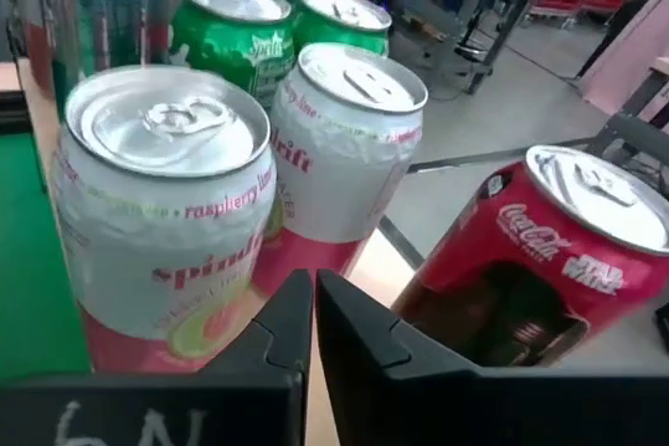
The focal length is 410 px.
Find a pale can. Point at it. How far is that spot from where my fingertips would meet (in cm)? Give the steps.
Where the fingertips would meet: pixel (321, 288), depth: about 10.9 cm
Pale can: pixel (164, 169), depth: about 9.6 cm
Ahead = object depth - fingertip depth = 9.6 - 10.9 = -1.3 cm
Right of the fingertips: about -3.8 cm
Down from the fingertips: about -3.0 cm
Straight-line distance = sqrt(ahead^2 + right^2 + down^2) = sqrt((-1.3)^2 + (-3.8)^2 + (-3.0)^2) = 5.0 cm
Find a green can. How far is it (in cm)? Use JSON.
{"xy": [232, 32], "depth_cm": 18.2}
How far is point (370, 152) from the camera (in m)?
0.152
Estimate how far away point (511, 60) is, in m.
4.138
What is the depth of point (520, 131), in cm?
294.3
